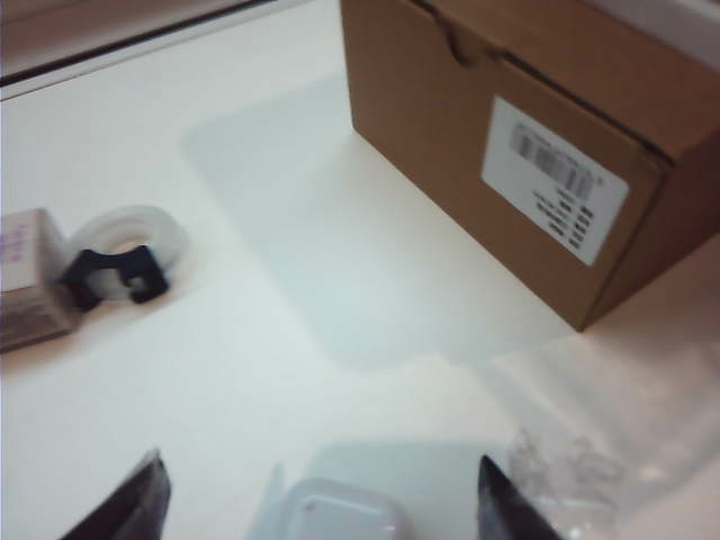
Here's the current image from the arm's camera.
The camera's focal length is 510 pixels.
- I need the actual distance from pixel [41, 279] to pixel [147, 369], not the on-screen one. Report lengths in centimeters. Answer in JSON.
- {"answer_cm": 5.3}
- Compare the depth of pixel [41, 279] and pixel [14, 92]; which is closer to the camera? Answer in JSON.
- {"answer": "pixel [41, 279]"}
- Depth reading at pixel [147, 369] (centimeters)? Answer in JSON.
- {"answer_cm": 20.7}
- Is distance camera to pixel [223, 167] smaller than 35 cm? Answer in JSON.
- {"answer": true}
